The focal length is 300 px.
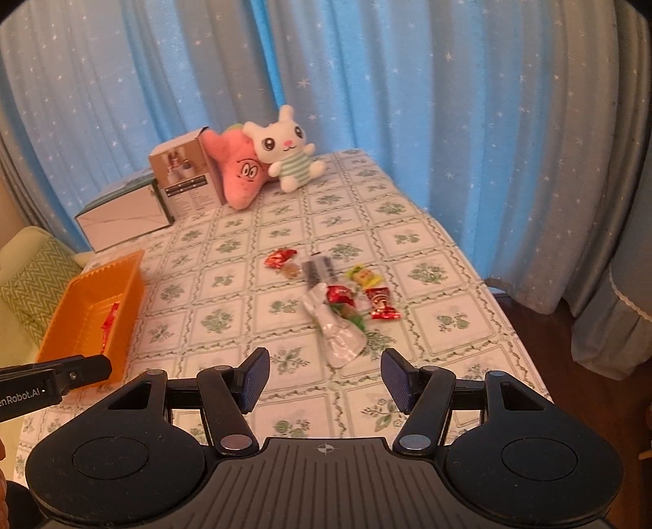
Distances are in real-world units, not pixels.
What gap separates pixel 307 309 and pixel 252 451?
336 millimetres

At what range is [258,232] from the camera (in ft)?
1.86

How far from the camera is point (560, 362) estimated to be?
3.140ft

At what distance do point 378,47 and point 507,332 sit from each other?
0.78 m

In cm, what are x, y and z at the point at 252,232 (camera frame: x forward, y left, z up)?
(57.0, 13.8, 9.4)

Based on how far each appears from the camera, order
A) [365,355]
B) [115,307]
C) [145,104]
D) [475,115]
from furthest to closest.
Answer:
[145,104]
[475,115]
[115,307]
[365,355]

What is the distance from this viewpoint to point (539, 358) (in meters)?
1.01

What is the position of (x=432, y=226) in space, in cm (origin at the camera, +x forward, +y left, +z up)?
(48.8, -18.1, 9.3)

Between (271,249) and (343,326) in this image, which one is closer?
(343,326)

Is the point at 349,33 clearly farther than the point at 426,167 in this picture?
No

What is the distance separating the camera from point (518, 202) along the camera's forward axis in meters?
0.93

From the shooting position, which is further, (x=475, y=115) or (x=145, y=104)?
(x=145, y=104)

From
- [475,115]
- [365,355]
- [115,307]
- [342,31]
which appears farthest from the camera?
[475,115]

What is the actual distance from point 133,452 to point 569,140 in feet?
3.77

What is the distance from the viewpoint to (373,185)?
614mm

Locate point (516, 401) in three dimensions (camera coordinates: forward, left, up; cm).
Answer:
(7.1, -5.6, -3.5)

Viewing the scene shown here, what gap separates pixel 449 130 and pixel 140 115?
100.9cm

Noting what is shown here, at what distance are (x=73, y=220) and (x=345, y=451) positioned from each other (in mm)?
1692

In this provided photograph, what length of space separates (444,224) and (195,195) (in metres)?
0.80

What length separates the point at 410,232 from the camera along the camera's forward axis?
48.6cm

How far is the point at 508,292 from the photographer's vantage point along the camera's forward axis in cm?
121.1

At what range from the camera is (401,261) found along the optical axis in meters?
0.44

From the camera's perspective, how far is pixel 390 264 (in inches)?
17.41
